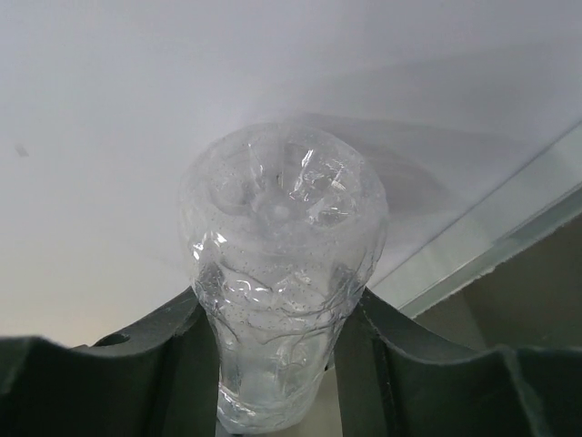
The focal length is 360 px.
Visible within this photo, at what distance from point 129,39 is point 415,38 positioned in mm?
78

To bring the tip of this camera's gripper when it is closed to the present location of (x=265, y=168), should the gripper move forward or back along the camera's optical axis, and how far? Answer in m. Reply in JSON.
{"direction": "back", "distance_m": 0.032}

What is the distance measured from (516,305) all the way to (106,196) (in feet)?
0.49

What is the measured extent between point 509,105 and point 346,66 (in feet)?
0.19

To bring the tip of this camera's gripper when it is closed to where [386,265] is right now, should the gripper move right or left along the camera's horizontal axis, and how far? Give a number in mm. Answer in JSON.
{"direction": "right", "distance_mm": 49}

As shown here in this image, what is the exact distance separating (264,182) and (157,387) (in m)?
0.07

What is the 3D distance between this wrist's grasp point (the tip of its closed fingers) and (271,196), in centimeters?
4.2

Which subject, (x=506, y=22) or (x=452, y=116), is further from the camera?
(x=452, y=116)

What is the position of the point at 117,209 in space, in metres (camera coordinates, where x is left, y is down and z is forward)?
(0.069, -0.005, 0.142)

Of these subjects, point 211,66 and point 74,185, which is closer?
point 211,66

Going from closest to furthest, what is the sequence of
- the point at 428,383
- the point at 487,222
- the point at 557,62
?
the point at 428,383 < the point at 557,62 < the point at 487,222

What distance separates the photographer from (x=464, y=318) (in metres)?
0.13

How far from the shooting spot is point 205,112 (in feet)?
0.36

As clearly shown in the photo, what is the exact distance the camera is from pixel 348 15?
3.66 inches

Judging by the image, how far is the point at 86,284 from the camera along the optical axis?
18.5cm

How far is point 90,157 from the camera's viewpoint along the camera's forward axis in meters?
0.12

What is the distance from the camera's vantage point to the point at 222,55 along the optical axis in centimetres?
9.8

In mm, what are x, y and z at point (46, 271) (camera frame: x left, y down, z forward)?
(120, 25, 173)

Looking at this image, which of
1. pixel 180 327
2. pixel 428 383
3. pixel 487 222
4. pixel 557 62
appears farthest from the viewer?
pixel 487 222

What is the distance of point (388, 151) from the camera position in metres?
0.13

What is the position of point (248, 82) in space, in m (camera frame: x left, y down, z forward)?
(0.012, -0.041, 0.105)

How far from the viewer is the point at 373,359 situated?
0.07 meters

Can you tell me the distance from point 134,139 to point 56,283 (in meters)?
0.11

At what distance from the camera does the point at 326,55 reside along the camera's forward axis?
10.1cm

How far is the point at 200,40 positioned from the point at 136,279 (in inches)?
5.14

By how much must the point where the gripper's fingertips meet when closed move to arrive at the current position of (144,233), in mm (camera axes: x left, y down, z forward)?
(60, -15, 6)
